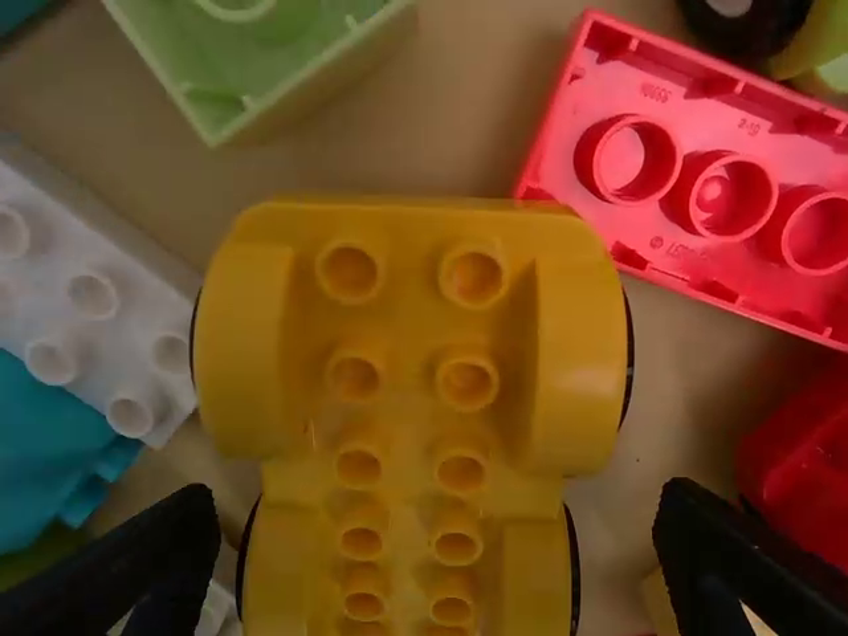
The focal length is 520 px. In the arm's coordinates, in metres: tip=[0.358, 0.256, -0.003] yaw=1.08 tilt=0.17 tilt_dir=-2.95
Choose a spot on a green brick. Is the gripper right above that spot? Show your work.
Green brick: pixel (253, 60)
Where the gripper would land: (438, 510)
Offset right in the image ≈ -0.026 m
Offset up in the image ≈ 0.076 m
Image right, in the arm's axes = (cos(yaw), sin(yaw)) = (cos(1.08), sin(1.08)) = (0.471, 0.882)
Image up, in the arm's axes = (-sin(yaw), cos(yaw)) = (-0.882, 0.471)
Move = offset right * image right + offset up * image up = -0.026 * (0.471, 0.882) + 0.076 * (-0.882, 0.471) = (-0.079, 0.013) m
Goal = tip + move = (0.358, 0.256) + (-0.079, 0.013) = (0.279, 0.269) m
Length of the move = sqrt((-0.079)^2 + 0.013^2) = 0.080 m
Lined up (within 0.02 m)? 0.080 >= 0.02, so no
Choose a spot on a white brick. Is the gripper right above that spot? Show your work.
White brick: pixel (93, 285)
Where the gripper would land: (438, 510)
Offset right in the image ≈ -0.060 m
Offset up in the image ≈ 0.042 m
Image right, in the arm's axes = (cos(yaw), sin(yaw)) = (cos(1.08), sin(1.08)) = (0.471, 0.882)
Image up, in the arm's axes = (-sin(yaw), cos(yaw)) = (-0.882, 0.471)
Move = offset right * image right + offset up * image up = -0.060 * (0.471, 0.882) + 0.042 * (-0.882, 0.471) = (-0.065, -0.033) m
Goal = tip + move = (0.358, 0.256) + (-0.065, -0.033) = (0.293, 0.223) m
Length of the move = sqrt((-0.065)^2 + (-0.033)^2) = 0.073 m
Lined up (within 0.02 m)? 0.073 >= 0.02, so no
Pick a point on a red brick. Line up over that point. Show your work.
Red brick: pixel (716, 179)
Where the gripper would land: (438, 510)
Offset right in the image ≈ 0.044 m
Offset up in the image ≈ 0.059 m
Image right, in the arm's axes = (cos(yaw), sin(yaw)) = (cos(1.08), sin(1.08)) = (0.471, 0.882)
Image up, in the arm's axes = (-sin(yaw), cos(yaw)) = (-0.882, 0.471)
Move = offset right * image right + offset up * image up = 0.044 * (0.471, 0.882) + 0.059 * (-0.882, 0.471) = (-0.031, 0.067) m
Goal = tip + move = (0.358, 0.256) + (-0.031, 0.067) = (0.327, 0.323) m
Length of the move = sqrt((-0.031)^2 + 0.067^2) = 0.074 m
Lined up before the move (within 0.02 m)? 0.074 >= 0.02, so no
